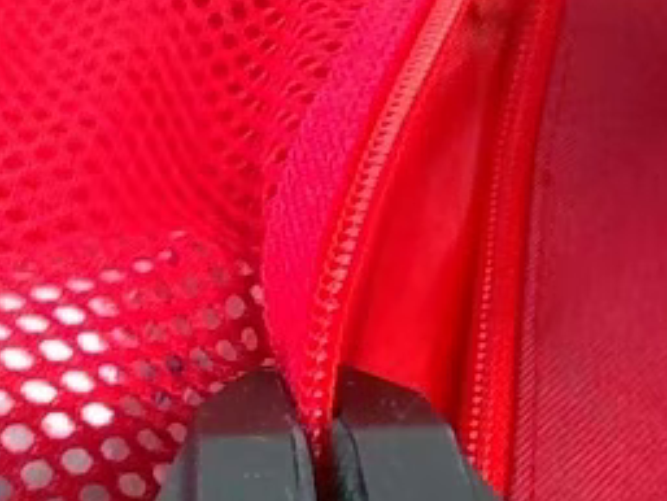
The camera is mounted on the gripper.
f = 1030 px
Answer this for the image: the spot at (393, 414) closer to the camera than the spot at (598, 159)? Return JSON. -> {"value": true}
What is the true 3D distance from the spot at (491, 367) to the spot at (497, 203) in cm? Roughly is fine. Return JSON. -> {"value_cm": 2}
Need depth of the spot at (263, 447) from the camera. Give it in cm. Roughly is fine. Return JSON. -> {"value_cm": 8}
